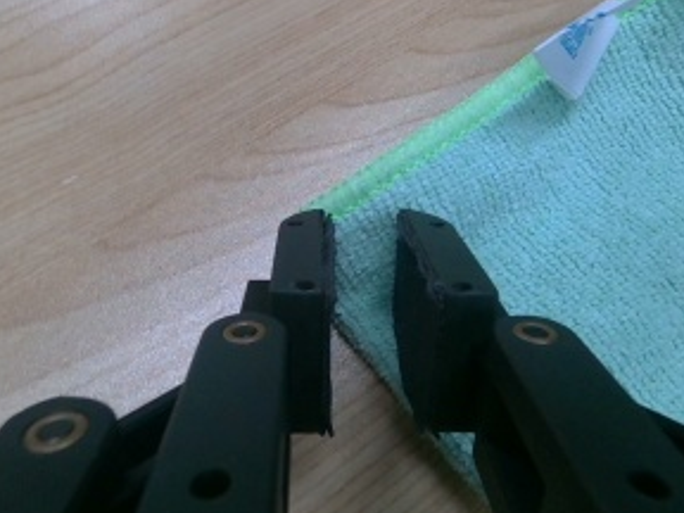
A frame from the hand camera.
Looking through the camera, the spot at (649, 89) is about 12 centimeters away.
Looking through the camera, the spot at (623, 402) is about 6 centimeters away.
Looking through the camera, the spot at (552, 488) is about 6 centimeters away.
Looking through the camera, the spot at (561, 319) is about 10 centimeters away.
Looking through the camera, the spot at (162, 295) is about 11 centimeters away.
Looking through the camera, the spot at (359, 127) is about 13 centimeters away.
